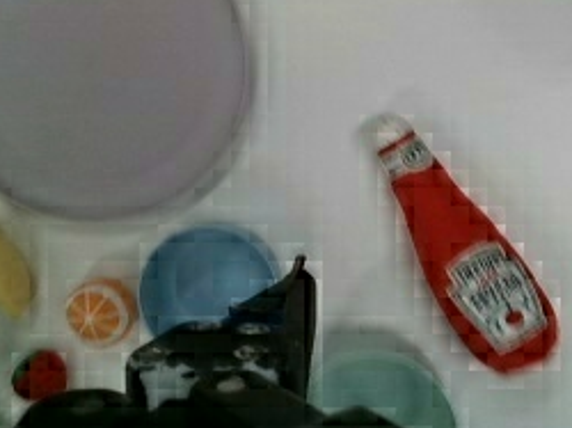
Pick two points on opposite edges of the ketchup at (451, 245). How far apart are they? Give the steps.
Real span: about 6.1 cm
Edge pixels: (422, 265), (491, 219)
Apparent span = sqrt((491 - 422)^2 + (265 - 219)^2) = 83 px
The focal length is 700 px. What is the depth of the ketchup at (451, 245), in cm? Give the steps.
Distance from the camera = focal length * real span / apparent span = 700 * 6.1 / 83 = 51.4 cm
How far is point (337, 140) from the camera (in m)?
0.539
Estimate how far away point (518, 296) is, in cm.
50.0
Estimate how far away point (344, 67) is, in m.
0.537
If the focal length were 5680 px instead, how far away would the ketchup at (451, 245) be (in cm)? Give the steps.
Distance from the camera = focal length * real span / apparent span = 5680 * 6.1 / 83 = 417.4 cm
